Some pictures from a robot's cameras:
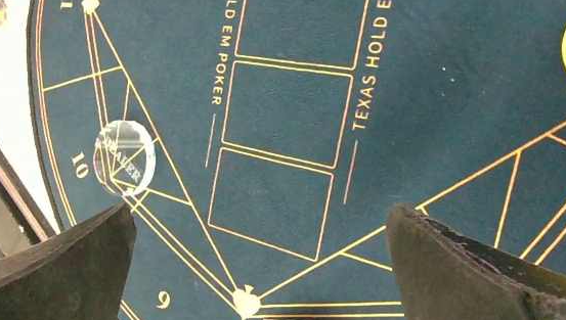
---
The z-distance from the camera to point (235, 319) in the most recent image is 12.7 inches.
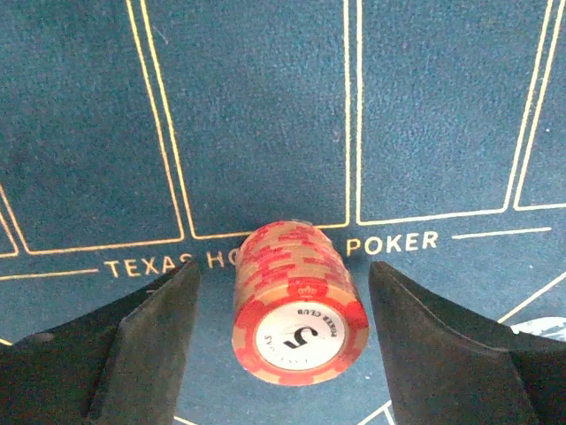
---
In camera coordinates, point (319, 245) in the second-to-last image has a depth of 11.5 inches.
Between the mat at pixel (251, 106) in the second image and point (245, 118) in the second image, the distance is 0.2 inches.
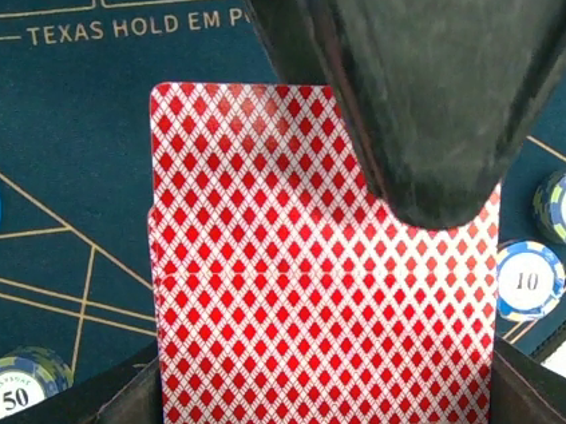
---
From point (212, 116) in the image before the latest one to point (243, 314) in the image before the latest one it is 2.5 inches.
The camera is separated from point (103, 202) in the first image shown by 15.0 inches.
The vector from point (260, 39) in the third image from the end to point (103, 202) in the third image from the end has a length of 8.0 inches.
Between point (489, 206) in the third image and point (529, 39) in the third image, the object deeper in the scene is point (489, 206) in the third image.
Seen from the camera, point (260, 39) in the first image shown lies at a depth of 12.0 inches.
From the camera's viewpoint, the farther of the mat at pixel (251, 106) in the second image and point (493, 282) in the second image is point (493, 282) in the second image.
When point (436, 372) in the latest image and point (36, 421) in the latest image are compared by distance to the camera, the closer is point (36, 421) in the latest image.
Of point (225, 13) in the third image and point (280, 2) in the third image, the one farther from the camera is point (225, 13) in the third image.
